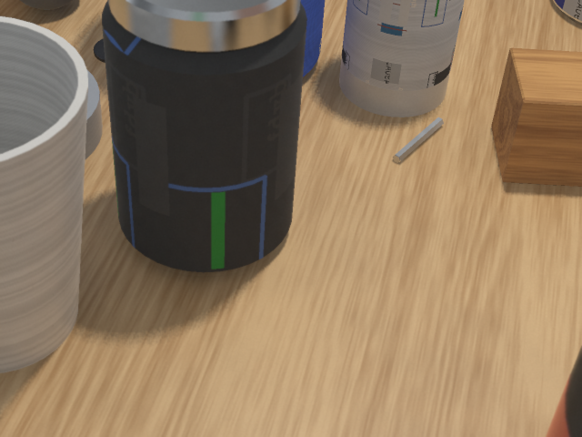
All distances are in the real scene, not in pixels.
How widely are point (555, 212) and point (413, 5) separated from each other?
107 mm

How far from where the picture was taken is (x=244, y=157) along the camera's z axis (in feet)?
1.146

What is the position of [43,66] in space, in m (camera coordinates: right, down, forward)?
(-0.082, -0.050, 0.331)

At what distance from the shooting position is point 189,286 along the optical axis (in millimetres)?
386

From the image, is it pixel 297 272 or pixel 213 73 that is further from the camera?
pixel 297 272

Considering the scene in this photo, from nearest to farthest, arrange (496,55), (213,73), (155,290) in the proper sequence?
(213,73)
(155,290)
(496,55)

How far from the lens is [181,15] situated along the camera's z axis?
0.311 meters

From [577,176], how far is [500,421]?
136mm

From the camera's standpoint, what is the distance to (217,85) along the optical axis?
325mm

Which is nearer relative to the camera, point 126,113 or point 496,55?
point 126,113

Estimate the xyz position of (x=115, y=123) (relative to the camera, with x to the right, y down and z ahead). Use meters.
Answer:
(-0.062, -0.034, 0.357)

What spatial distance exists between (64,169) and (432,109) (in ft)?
0.736

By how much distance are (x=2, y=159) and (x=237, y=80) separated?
8.4cm

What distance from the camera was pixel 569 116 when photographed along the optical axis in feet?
1.361

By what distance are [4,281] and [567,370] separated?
20.0 cm

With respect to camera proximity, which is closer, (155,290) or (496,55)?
(155,290)

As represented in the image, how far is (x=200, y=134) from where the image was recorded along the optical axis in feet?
1.107

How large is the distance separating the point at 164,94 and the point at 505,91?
0.589 feet

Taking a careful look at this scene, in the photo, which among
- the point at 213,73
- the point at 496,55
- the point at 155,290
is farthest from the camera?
the point at 496,55

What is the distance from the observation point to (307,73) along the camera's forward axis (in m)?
0.494

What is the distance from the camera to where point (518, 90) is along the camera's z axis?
1.377 ft

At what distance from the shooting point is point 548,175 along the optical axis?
43.7 centimetres

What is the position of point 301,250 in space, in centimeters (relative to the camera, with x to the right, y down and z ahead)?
(0.4, 1.3, 40.3)
